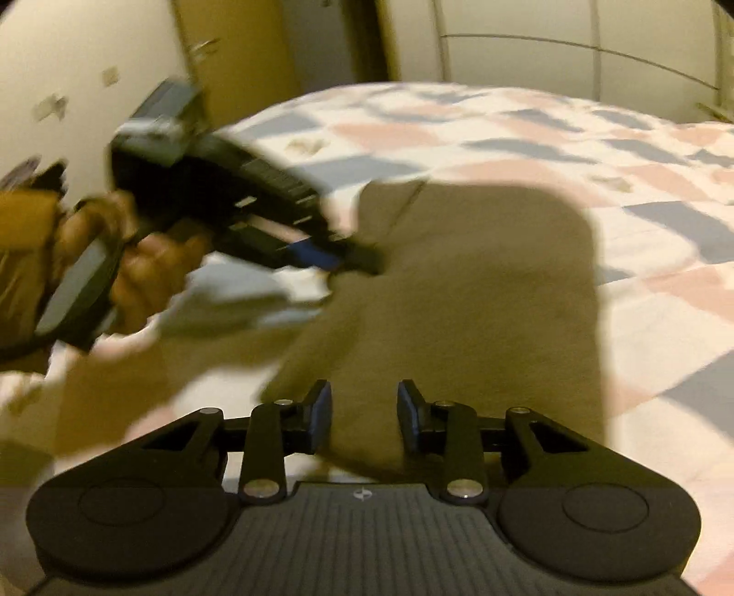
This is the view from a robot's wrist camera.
<question>Let me know the depth of the yellow-brown door at (238, 59). Use m.</question>
<answer>around 1.498 meters</answer>
<question>What's the distance to the surface at (191, 137) from the camera position? Use m.</question>
<answer>around 0.144 meters</answer>
<question>Say the depth of the surface at (336, 41). Use m.</question>
<answer>around 2.450 meters</answer>
<question>Give the depth of the surface at (360, 438) relative to the camera. Use m.</question>
<answer>around 0.144 meters</answer>
<question>Find the distance between the surface at (324, 37) and the camera. Use m.</question>
<answer>around 2.441 meters</answer>
<question>Please tell me the depth of the surface at (129, 464) as seen from the camera. Use m.</question>
<answer>around 0.054 meters</answer>
